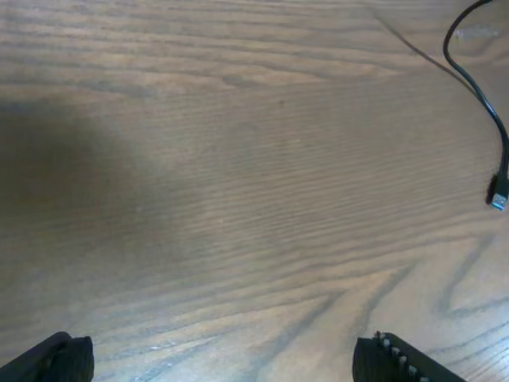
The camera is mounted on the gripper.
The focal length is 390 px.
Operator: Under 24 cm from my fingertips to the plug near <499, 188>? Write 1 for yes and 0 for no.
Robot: 0
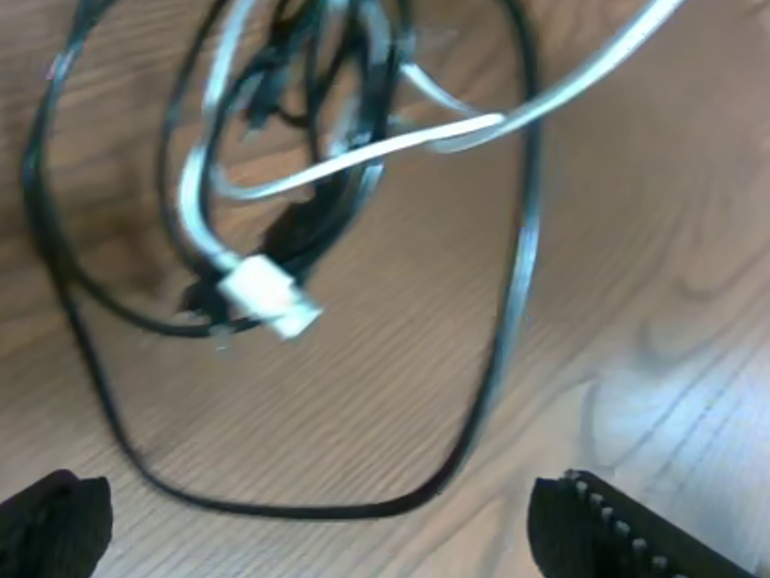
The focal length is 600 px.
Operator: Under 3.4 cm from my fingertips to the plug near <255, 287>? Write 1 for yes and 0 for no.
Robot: 0
